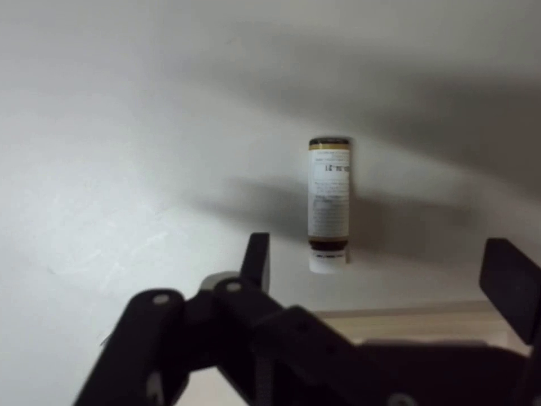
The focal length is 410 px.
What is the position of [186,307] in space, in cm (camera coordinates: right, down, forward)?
(-2.3, 2.9, 11.6)

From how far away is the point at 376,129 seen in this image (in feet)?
0.82

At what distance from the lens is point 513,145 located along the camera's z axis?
0.839 ft

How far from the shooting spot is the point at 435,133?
0.25m

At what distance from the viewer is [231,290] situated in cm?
11.5

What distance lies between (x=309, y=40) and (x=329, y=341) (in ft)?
0.67

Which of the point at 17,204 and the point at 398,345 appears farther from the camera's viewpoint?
the point at 17,204

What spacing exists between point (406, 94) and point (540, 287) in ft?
0.52

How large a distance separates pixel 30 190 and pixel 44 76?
0.06 m

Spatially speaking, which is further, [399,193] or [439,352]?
[399,193]

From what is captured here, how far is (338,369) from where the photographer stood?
0.256 feet

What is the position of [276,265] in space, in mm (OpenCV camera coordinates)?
(4, 39, 255)

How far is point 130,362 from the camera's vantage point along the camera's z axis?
0.291ft

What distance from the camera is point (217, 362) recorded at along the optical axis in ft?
0.39

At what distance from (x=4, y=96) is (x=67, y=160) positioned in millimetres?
47

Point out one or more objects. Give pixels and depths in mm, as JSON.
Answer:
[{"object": "table bottle", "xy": [329, 203], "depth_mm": 250}]

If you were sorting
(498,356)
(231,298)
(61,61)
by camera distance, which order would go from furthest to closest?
(61,61) → (231,298) → (498,356)

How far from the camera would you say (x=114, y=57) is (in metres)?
0.24
